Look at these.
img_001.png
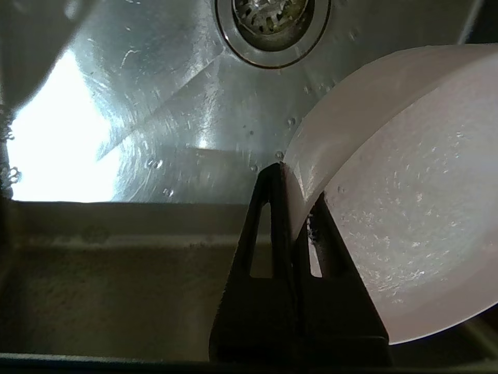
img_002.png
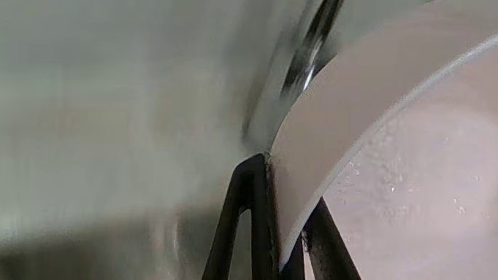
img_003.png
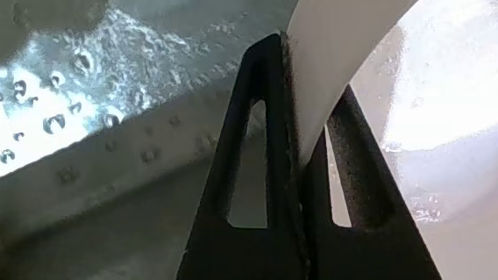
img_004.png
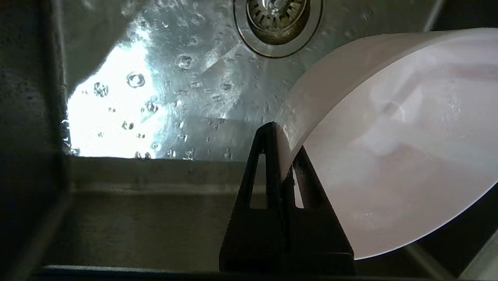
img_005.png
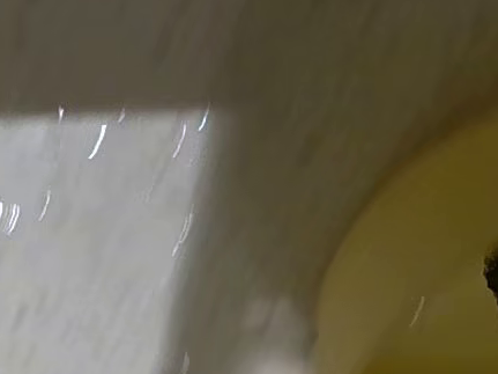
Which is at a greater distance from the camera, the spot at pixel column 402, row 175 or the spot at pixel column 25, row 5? the spot at pixel column 402, row 175
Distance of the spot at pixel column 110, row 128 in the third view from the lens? 45 cm
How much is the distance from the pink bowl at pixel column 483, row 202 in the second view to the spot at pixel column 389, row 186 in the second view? 4 cm
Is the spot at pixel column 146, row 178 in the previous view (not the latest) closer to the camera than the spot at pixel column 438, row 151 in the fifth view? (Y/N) N
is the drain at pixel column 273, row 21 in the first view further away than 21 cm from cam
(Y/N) Y
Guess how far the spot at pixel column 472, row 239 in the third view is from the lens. 18 cm
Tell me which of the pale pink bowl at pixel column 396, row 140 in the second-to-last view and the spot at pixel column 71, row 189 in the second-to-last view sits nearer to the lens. the pale pink bowl at pixel column 396, row 140 in the second-to-last view
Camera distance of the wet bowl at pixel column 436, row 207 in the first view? 17 cm
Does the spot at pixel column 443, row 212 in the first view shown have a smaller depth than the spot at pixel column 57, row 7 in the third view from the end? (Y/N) Y
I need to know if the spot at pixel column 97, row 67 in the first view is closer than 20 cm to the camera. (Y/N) N
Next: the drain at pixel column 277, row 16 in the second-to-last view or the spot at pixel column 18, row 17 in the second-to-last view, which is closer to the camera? the spot at pixel column 18, row 17 in the second-to-last view
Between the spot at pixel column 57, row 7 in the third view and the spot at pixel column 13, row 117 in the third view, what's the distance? 9 cm
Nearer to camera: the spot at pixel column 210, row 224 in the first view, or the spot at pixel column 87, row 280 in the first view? the spot at pixel column 87, row 280 in the first view
